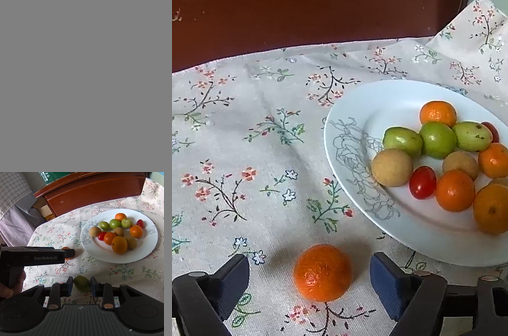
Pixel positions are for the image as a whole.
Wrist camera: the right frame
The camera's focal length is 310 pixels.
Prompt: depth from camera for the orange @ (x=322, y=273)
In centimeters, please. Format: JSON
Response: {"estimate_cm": 14.7}

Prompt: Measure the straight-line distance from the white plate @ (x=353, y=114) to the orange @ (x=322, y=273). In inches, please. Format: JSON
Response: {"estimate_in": 5.9}

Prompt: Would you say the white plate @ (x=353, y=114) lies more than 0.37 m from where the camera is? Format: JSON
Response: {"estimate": false}

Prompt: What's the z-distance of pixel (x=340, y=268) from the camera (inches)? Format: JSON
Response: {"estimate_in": 5.9}

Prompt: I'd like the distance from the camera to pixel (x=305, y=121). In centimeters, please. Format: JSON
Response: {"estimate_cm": 26.1}

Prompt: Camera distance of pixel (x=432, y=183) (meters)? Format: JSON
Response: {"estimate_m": 0.213}

